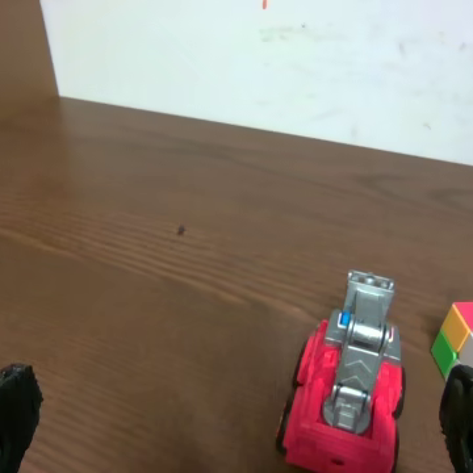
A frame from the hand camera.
Query: To tow the red toy truck near (338, 428) closer to the centre of the photo, which side of it should the rope be tied to, right or left?
a. left
b. right
Result: a. left
Query: If a crop mistakenly cut the red toy truck near (338, 428) out of the photo, which half was kept, left or right?
a. left
b. right
Result: a. left
